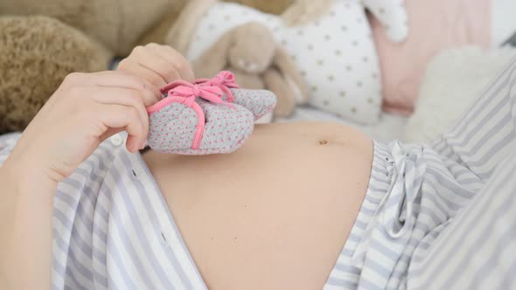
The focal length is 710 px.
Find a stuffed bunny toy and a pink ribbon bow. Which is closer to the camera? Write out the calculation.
Stuffed bunny toy: pixel (255, 65), depth ≈ 90.4 cm
Pink ribbon bow: pixel (195, 92), depth ≈ 57.7 cm
Compare the depths: 57.7 < 90.4
Closer: pink ribbon bow
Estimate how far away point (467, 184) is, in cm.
59.1
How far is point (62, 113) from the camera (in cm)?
53.0
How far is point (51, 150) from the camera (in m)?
0.518
